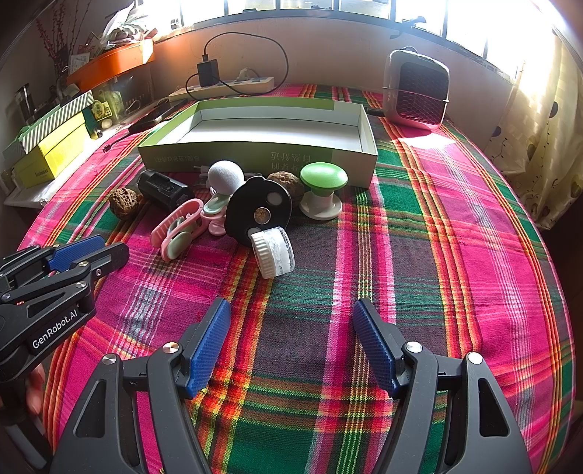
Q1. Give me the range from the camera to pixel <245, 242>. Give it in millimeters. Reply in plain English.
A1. It's 146 mm away.

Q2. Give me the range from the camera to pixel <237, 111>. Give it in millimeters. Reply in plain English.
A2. It's 290 mm away.

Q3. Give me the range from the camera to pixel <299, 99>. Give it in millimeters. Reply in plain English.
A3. It's 264 mm away.

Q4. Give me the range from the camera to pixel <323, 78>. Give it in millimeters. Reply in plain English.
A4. It's 471 mm away.

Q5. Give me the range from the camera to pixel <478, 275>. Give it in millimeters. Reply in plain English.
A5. It's 132 mm away.

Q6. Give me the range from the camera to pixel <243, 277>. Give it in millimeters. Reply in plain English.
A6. It's 136 mm away.

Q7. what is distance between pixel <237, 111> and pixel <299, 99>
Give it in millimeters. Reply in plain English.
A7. approx 93 mm

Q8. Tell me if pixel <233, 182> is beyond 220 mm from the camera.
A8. no

